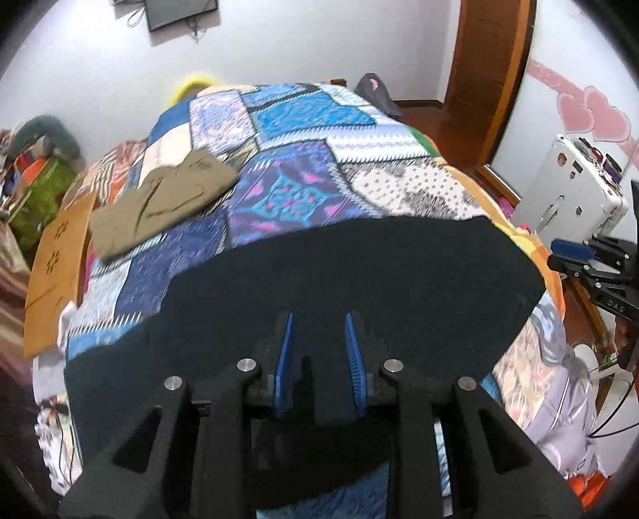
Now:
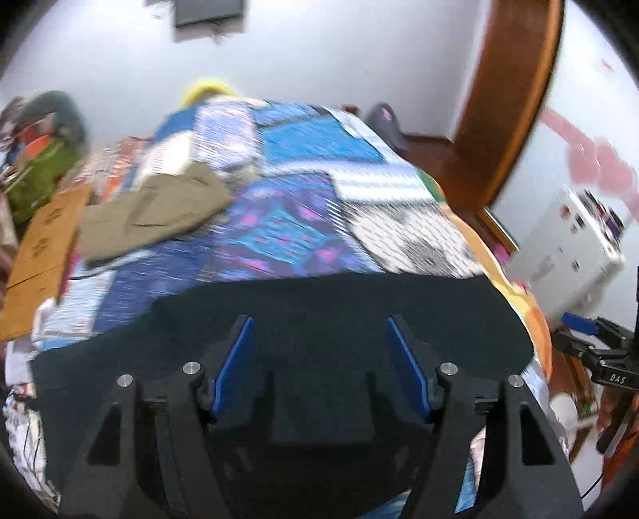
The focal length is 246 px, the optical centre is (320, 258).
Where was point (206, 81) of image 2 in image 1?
[190, 77]
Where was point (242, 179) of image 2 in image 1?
[241, 157]
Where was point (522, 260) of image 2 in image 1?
[525, 209]
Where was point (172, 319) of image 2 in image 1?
[193, 285]
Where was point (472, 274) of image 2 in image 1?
[472, 216]
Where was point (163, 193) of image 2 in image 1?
[168, 181]
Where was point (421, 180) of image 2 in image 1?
[414, 137]
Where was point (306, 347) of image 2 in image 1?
[322, 286]
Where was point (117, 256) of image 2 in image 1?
[131, 248]
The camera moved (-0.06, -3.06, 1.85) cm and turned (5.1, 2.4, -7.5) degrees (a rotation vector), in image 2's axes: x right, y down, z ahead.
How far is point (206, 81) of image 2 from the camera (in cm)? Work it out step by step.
In image 1: (190, 77)
Lens distortion: too large to triangulate
Depth: about 107.3 cm
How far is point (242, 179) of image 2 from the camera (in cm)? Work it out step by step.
In image 1: (241, 157)
Lens distortion: too large to triangulate
Depth: about 42.4 cm
